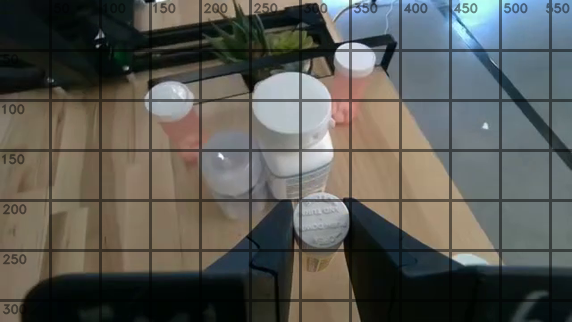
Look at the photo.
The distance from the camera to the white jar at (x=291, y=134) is 13 centimeters.
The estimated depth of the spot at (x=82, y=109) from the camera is 42 centimeters.
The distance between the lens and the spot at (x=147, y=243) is 33 centimeters.
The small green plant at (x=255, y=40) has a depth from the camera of 36 centimeters.
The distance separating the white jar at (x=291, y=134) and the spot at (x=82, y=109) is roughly 43 centimeters.
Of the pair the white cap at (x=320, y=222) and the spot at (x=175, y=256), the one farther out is the spot at (x=175, y=256).
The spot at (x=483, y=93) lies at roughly 161 centimeters from the camera.
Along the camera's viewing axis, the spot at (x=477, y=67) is 171 centimeters out.
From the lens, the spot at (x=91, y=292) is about 3 centimeters away.
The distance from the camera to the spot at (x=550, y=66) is 172 centimeters.
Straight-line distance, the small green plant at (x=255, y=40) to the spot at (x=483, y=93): 170 centimeters.
